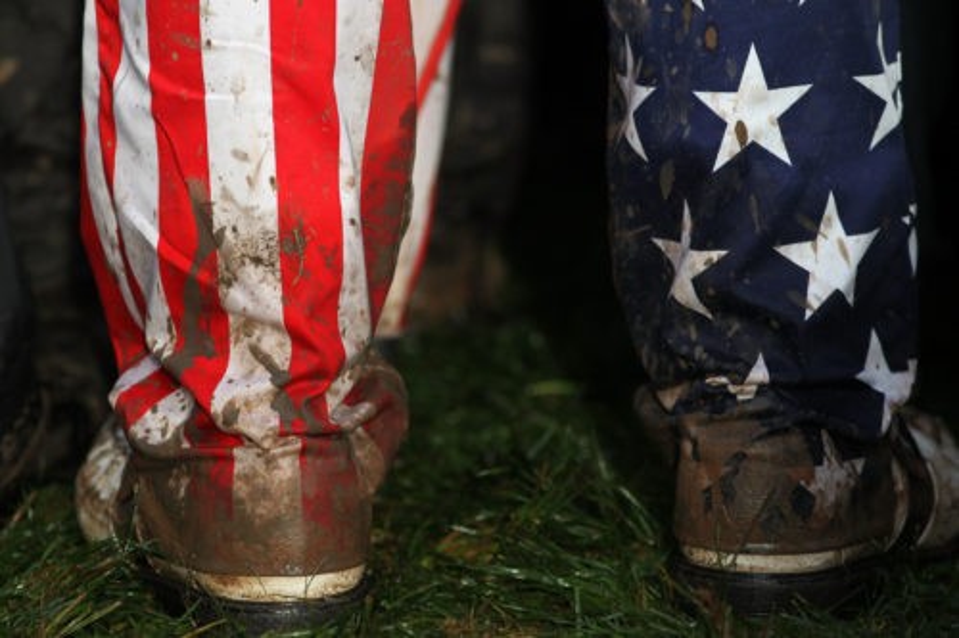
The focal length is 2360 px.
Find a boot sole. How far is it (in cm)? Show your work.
Position in the image: (252, 608)
Opposite edges: (158, 598), (357, 604)
Span in the image = sqrt((357 - 158)**2 + (604 - 598)**2) = 199 px
Actual span ~ 7.6 cm
Depth = focal length * actual span / span in the image = 2360 * 7.6 / 199 = 90.1 cm
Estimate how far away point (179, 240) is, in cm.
86.1
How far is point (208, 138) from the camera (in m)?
0.847
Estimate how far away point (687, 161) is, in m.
0.889
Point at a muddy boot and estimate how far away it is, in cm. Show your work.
Position in the image: (250, 512)
Opposite edges: (85, 535), (373, 493)
Span in the image = sqrt((373 - 85)**2 + (535 - 493)**2) = 291 px
Actual span ~ 11.0 cm
Depth = focal length * actual span / span in the image = 2360 * 11.0 / 291 = 89.2 cm
